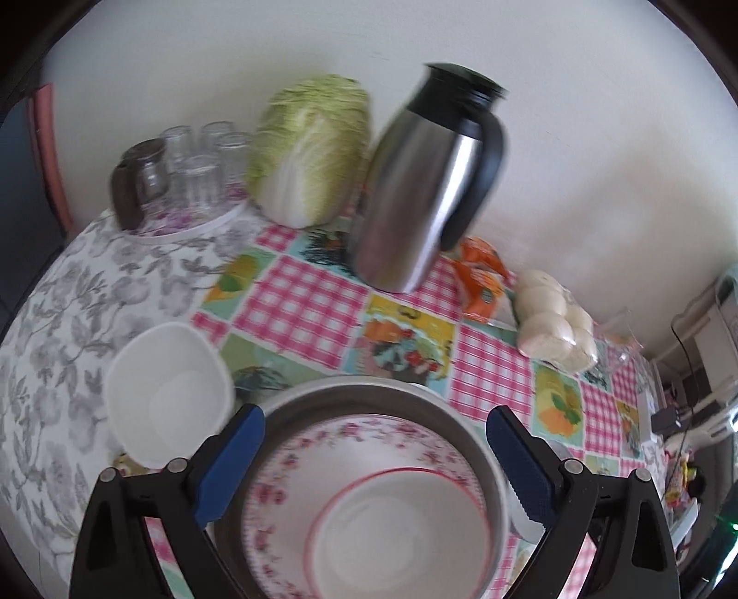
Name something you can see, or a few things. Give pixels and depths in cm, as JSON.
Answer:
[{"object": "wide metal basin", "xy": [466, 429], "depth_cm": 21.9}, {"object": "rose-patterned plate", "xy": [332, 456], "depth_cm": 19.9}, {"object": "cabbage", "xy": [314, 148], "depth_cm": 25.1}, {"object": "smaller white bowl", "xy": [166, 392], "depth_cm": 21.2}]

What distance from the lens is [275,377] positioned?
0.259 metres

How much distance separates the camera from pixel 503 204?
41.7 cm

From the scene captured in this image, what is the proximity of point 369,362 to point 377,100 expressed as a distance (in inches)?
14.97

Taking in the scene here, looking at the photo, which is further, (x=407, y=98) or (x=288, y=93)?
(x=407, y=98)

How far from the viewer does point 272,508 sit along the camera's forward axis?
159 millimetres

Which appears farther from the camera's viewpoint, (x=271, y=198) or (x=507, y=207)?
(x=507, y=207)

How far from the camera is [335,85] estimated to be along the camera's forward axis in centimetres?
21.8

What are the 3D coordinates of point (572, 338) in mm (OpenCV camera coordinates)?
(269, 19, 316)

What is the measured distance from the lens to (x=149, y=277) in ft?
0.890

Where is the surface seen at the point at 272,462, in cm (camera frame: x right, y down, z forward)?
(-6.8, 9.3, 16.7)

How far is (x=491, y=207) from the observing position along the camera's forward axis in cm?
42.9

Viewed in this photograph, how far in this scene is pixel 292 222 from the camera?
34.3cm

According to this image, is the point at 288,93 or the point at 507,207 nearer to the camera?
the point at 288,93

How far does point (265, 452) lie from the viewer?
0.169 m

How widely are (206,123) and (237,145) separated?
19.8cm

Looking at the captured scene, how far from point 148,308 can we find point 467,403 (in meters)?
0.385

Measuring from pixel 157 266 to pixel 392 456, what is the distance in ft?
1.157
